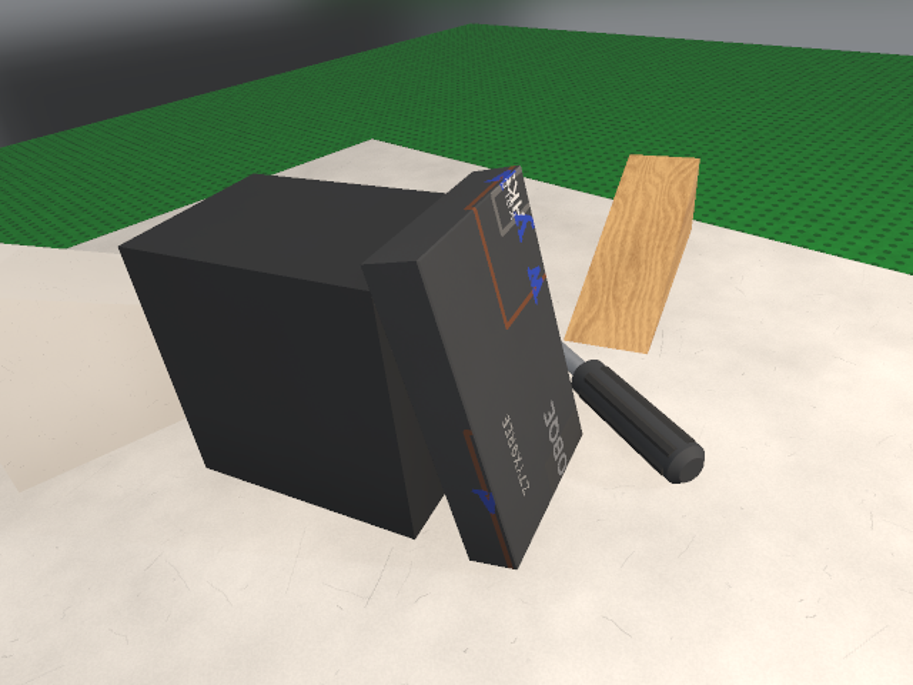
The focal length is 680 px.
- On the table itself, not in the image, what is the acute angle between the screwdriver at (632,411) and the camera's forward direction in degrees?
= 22
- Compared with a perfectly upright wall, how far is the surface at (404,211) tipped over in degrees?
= 90
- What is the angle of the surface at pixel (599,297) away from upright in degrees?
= 72
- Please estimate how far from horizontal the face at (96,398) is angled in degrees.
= 90
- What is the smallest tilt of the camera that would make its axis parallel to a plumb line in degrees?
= 56
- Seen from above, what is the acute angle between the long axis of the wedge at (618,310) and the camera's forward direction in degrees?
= 27
